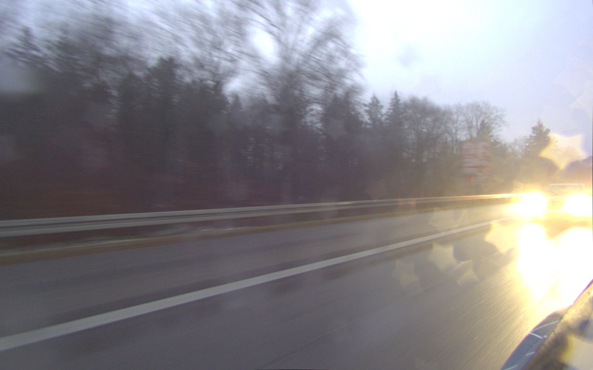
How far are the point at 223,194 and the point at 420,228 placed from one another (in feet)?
29.4

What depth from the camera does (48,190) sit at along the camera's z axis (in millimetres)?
10053

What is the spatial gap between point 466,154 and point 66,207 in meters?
30.2

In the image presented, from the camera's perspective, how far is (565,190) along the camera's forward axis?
12.6m

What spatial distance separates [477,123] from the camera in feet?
237

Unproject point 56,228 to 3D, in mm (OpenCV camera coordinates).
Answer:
(-4980, 960, 6456)

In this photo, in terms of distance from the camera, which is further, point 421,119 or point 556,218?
point 421,119

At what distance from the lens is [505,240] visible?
819 centimetres

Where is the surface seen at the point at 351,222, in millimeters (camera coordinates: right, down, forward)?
(2301, 1546, 12094)

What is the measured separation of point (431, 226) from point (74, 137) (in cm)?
2843

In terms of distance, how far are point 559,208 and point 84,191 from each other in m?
18.6

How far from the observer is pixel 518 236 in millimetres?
9089

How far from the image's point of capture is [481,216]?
46.9ft

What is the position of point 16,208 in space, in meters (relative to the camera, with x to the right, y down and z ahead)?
(-8.44, 0.79, 9.38)

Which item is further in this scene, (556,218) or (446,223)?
(556,218)

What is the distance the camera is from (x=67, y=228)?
21.6 feet

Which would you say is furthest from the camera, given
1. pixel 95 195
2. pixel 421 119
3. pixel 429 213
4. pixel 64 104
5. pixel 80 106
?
pixel 421 119

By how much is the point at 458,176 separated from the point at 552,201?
19523 mm

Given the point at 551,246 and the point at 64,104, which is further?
the point at 64,104

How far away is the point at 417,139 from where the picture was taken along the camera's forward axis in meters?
40.8

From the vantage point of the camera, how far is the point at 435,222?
12006 millimetres

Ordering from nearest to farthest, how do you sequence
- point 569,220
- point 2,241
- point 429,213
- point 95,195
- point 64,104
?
point 2,241, point 95,195, point 569,220, point 429,213, point 64,104

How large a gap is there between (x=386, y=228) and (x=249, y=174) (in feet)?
110
